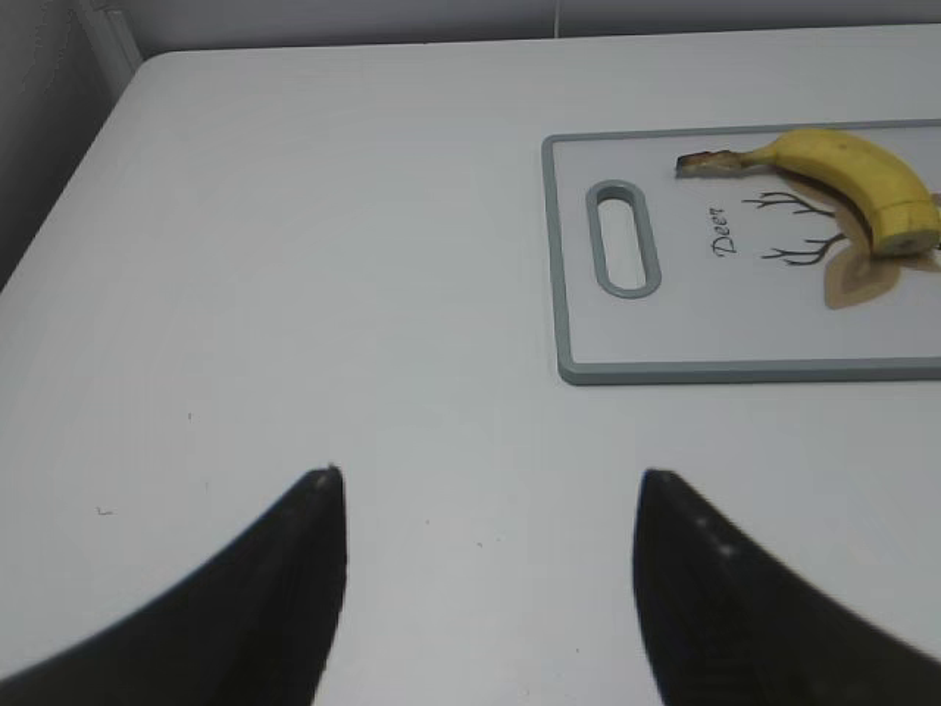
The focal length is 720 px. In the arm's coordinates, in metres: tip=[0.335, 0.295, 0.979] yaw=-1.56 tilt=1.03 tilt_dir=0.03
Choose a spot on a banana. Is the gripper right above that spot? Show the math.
Banana: at (884, 187)
Going straight down, the gripper lands: below the picture
Error right in the picture ≈ 0.241 m
Error up in the picture ≈ 0.299 m
Picture right, in the arm's axes = (cos(yaw), sin(yaw)) = (cos(-1.56), sin(-1.56)) = (0.011, -1.000)
Picture up, in the arm's axes = (-sin(yaw), cos(yaw)) = (1.000, 0.011)
Move = error right * picture right + error up * picture up = 0.241 * (0.011, -1.000) + 0.299 * (1.000, 0.011) = (0.302, -0.238) m
New position = tip + move = (0.335, 0.295) + (0.302, -0.238) = (0.637, 0.057) m
Distance to move = sqrt(0.302^2 + (-0.238)^2) = 0.385 m
Lined up (within 0.02 m)? 0.385 >= 0.02, so no
